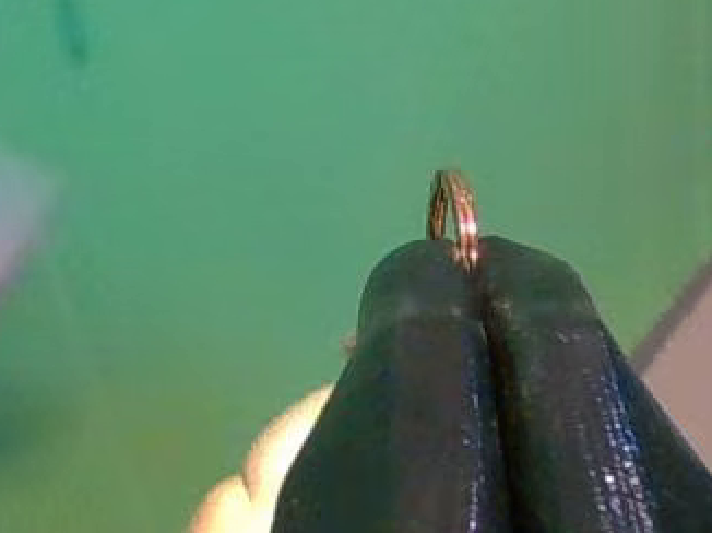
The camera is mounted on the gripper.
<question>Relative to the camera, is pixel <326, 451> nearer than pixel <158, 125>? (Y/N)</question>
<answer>Y.</answer>
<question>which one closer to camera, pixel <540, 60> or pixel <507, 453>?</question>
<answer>Pixel <507, 453> is in front.</answer>
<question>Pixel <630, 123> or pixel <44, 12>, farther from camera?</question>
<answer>Pixel <630, 123> is further away.</answer>
